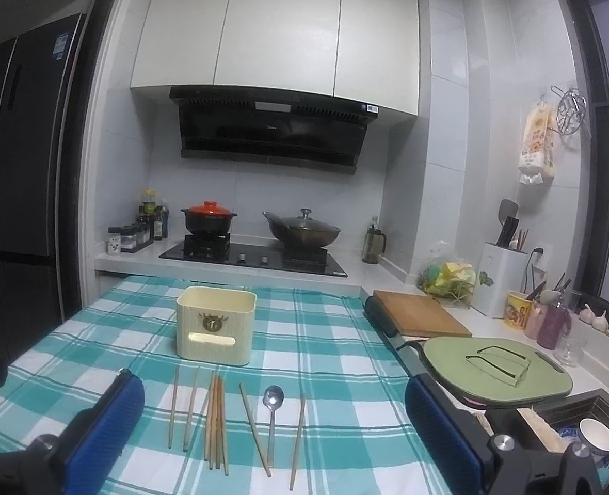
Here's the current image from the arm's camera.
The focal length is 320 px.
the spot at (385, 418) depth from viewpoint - 19.5 inches
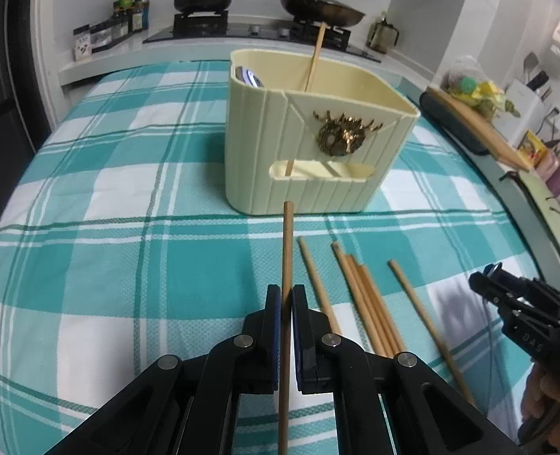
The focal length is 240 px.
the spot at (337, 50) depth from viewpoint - 23.4 inches
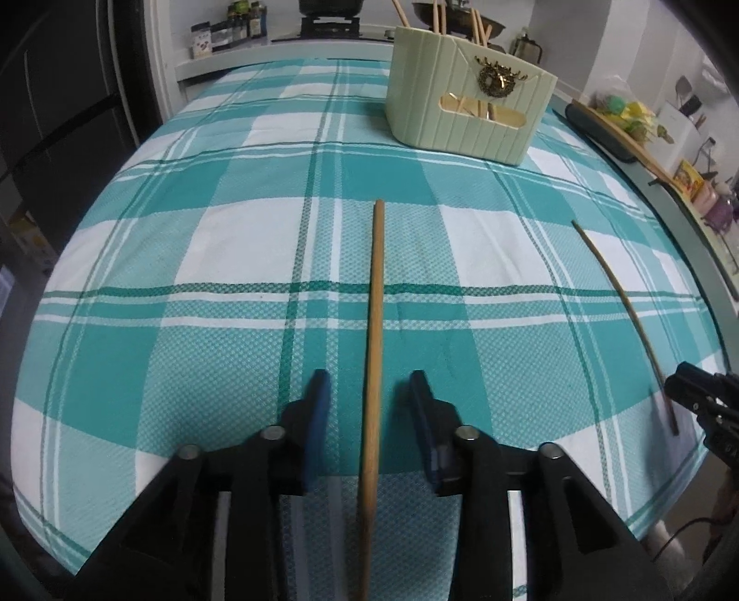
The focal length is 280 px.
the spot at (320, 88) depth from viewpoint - 13.8 inches
